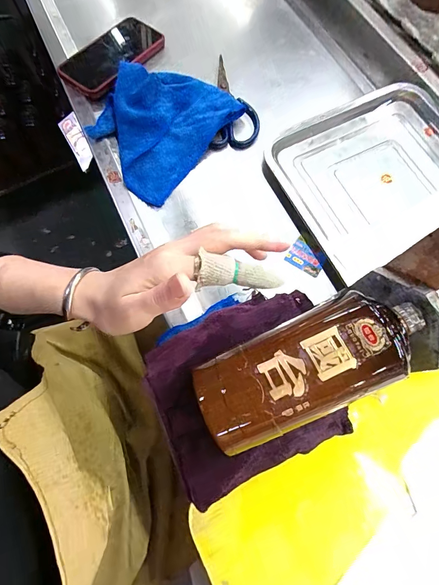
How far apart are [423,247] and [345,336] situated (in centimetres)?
9.4

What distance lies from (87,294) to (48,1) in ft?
2.36

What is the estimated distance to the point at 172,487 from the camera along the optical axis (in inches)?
16.74

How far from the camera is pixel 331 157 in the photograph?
1.510 ft

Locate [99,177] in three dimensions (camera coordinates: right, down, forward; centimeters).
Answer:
(-41.5, -39.8, 110.4)

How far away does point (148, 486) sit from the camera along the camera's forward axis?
424mm

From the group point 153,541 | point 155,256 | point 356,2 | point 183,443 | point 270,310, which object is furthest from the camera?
point 356,2

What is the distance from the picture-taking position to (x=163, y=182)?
0.44 meters

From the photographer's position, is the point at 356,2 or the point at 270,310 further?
the point at 356,2

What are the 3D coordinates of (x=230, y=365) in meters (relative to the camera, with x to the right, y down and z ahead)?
(0.009, 0.062, 0.291)

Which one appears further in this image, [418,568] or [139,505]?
[139,505]

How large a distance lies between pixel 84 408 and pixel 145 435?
0.08 metres

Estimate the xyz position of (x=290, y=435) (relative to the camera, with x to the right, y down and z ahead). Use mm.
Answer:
(63, 128, 313)

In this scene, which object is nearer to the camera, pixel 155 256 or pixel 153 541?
pixel 155 256

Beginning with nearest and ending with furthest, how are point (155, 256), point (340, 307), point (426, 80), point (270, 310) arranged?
point (155, 256)
point (340, 307)
point (270, 310)
point (426, 80)

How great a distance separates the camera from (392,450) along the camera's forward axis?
35.9 cm

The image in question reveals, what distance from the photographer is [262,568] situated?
0.32 m

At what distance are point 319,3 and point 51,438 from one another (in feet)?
2.58

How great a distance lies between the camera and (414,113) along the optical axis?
1.553 feet

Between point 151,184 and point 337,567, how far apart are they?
0.45 metres

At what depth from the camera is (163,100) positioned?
457 millimetres

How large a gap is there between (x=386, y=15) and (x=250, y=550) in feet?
2.47

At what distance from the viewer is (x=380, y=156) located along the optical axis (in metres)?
0.46
